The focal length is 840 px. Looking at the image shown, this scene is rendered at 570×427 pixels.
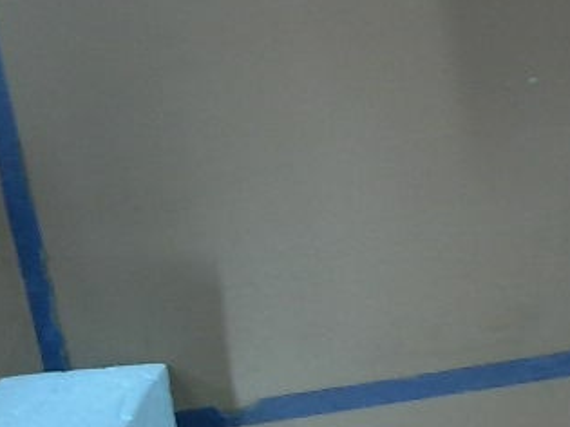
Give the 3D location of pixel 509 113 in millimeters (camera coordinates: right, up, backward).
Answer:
(83, 37, -306)

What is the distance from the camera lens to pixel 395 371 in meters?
0.333

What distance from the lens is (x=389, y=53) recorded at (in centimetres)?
30.5

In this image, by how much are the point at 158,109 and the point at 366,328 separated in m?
0.116

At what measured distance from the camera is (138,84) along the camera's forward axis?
316mm

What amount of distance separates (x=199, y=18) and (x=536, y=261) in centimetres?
15.6

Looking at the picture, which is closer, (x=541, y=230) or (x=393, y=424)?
(x=541, y=230)

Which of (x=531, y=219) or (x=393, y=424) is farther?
(x=393, y=424)

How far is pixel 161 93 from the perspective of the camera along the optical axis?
31.6 cm

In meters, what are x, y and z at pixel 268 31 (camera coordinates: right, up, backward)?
(-0.006, 0.066, -0.307)

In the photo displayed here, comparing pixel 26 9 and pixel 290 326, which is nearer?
pixel 26 9

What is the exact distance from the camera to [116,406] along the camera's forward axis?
0.304m

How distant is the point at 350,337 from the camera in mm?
332

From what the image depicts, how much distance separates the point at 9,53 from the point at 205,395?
150 millimetres

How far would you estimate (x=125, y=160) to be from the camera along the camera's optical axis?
0.323 m

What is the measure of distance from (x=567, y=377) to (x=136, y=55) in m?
0.207

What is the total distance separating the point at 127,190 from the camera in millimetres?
326

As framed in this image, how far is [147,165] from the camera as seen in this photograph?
0.323m

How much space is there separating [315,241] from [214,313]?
0.049 meters

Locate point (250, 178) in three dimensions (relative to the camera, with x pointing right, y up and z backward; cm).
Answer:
(-1.3, 1.3, -32.1)
